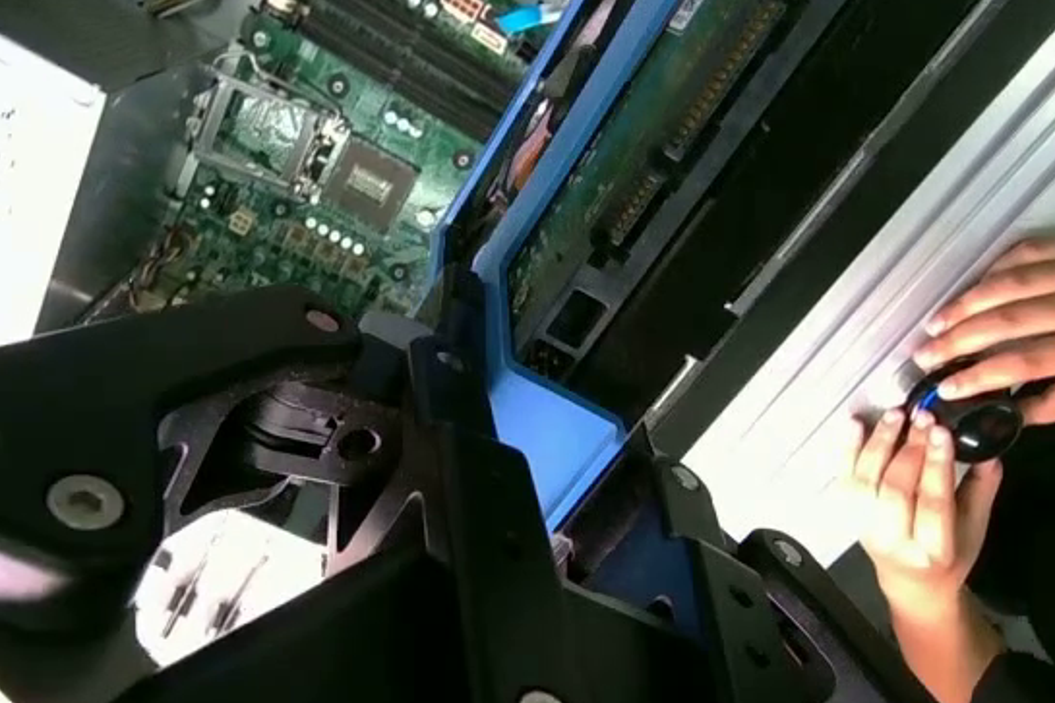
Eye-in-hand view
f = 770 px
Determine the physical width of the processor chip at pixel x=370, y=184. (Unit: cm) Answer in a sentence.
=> The processor chip at pixel x=370, y=184 has a width of 4.0 cm.
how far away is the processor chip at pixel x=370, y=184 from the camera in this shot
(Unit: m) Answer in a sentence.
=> The depth of the processor chip at pixel x=370, y=184 is 0.420 m.
